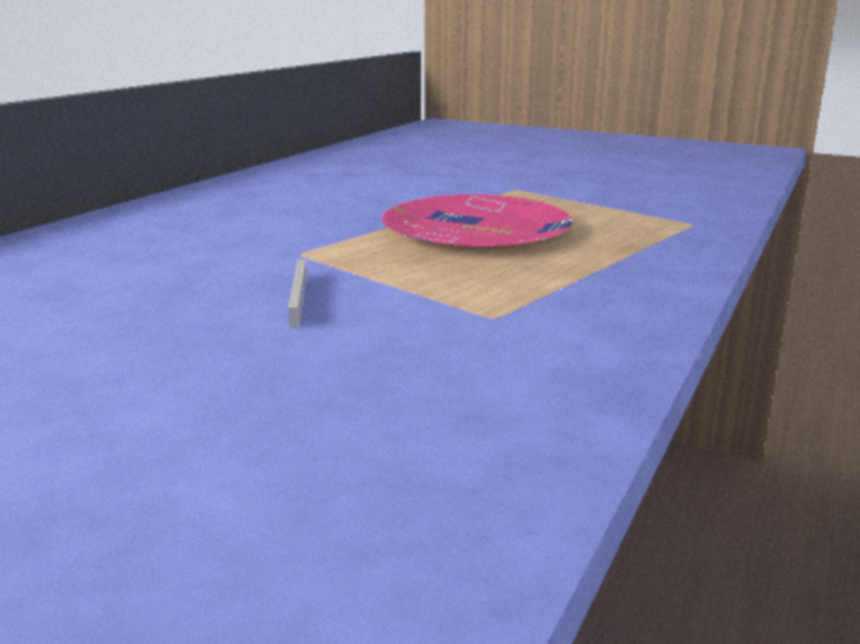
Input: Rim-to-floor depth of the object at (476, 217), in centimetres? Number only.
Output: 1.2
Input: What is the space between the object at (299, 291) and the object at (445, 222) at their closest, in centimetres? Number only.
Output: 13.0
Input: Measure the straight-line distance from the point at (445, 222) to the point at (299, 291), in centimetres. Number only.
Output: 30.8
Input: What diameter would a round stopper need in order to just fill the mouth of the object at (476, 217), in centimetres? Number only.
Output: 22.2
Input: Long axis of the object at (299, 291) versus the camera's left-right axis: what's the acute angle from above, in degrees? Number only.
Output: 85
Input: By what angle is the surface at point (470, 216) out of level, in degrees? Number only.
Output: 2
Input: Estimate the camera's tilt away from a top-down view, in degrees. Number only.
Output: 67
